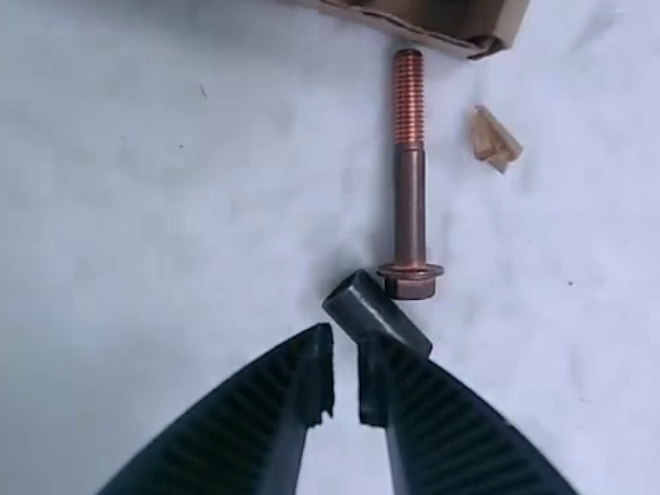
> Between the spot at pixel 245,479 and the spot at pixel 425,83, what's closest to the camera? Tell me briefly.
I'd say the spot at pixel 245,479.
> If you stretched a string from the spot at pixel 425,83 straight to the spot at pixel 191,198, how long would it be? (in metres) Tell me briefly.
I get 0.083 m.
> how far away is the spot at pixel 370,473 from the spot at pixel 92,332
(in metres) Tell me briefly.
Roughly 0.105 m.
> How far is the spot at pixel 71,372 from where the picture was taken? (in metres) Tell me briefly.
Approximately 0.215 m.
> From this vantage point, how far off is the spot at pixel 92,332? (in metres) Tell me briefly.
Looks like 0.213 m.
> What's the z-distance of the spot at pixel 370,473 from the camera? (in metres) Tell me briefly.
About 0.215 m.
> Depth estimate for the spot at pixel 89,473, please. (in metres) Tell me briefly.
That's 0.220 m.
